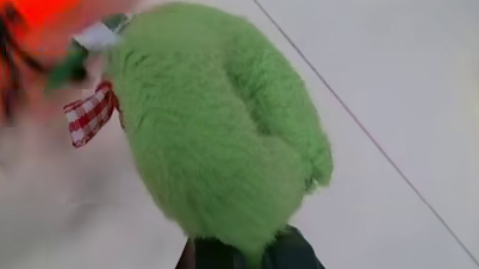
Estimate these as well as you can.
In the real world, how wide is the fluffy green charm at pixel (229, 143)?
2.0 inches.
Depth reading at the fluffy green charm at pixel (229, 143)?
3.2 inches.
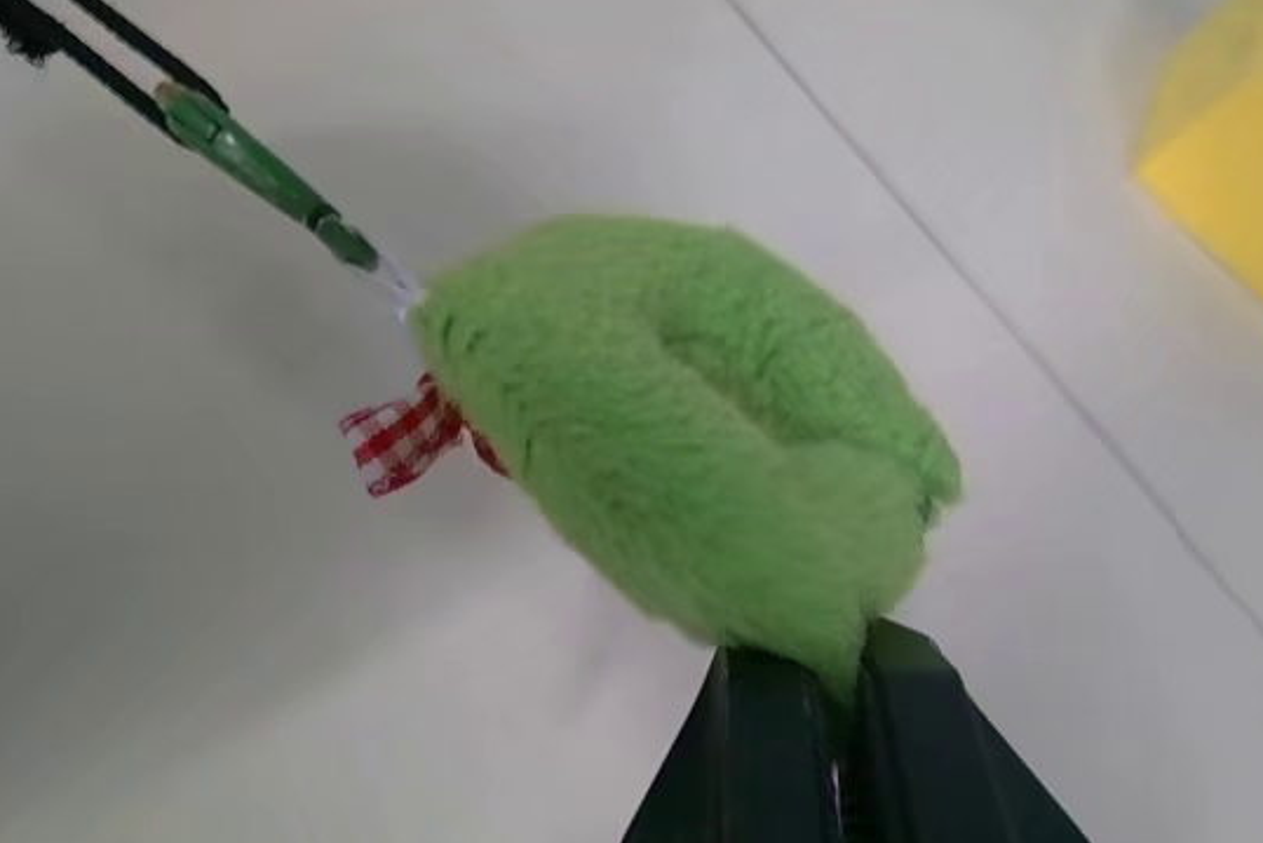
In the real world, how wide is the fuzzy green charm at pixel (691, 409)?
2.2 inches.
Depth reading at the fuzzy green charm at pixel (691, 409)?
3.4 inches.
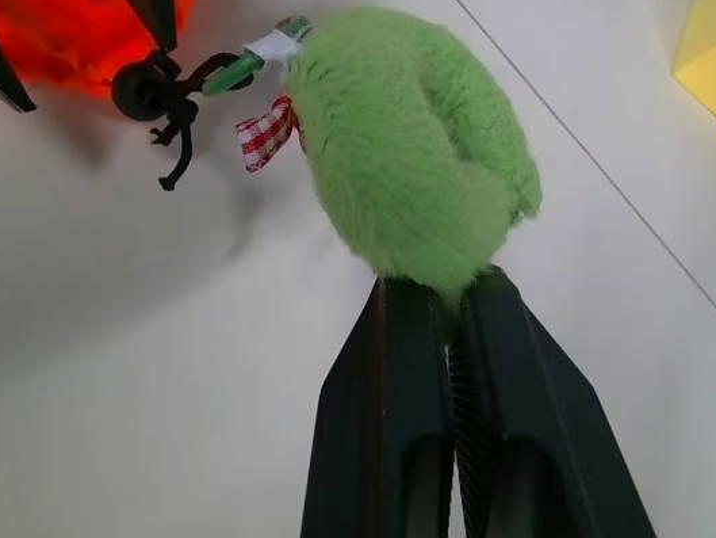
Depth reading at the fluffy green charm?
3.1 inches.
